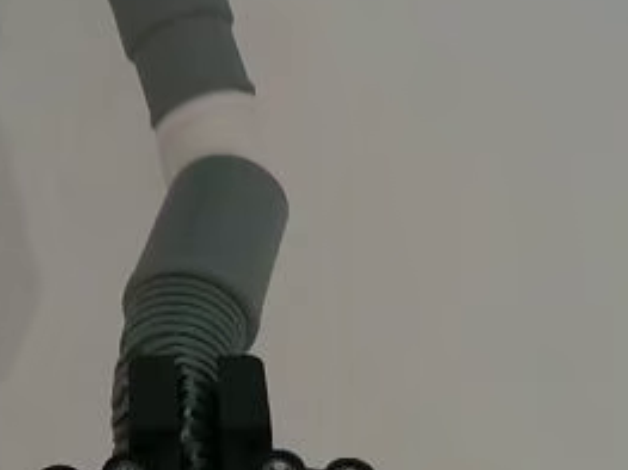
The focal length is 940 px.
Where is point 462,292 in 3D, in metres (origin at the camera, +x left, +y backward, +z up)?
(-0.053, -0.358, -0.021)

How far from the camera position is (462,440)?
0.35 metres

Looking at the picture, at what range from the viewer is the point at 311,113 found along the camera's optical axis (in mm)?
347

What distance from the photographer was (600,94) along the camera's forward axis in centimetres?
39.3

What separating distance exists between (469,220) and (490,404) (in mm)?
68

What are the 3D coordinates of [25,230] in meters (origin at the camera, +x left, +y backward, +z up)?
(0.095, -0.301, 0.002)

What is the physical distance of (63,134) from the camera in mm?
302

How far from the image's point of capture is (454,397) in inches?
13.81

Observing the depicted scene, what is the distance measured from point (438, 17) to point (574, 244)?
10.0cm

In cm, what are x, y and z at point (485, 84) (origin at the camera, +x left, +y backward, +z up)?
(-6.4, -37.5, 5.7)

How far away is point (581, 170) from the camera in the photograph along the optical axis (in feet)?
1.26

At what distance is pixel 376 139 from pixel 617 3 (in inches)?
4.83

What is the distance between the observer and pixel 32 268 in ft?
0.99

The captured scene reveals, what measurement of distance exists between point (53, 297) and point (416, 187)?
0.14 m

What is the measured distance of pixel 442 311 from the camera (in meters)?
0.35

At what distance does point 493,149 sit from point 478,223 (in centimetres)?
2.9

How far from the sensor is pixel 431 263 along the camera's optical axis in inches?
13.97
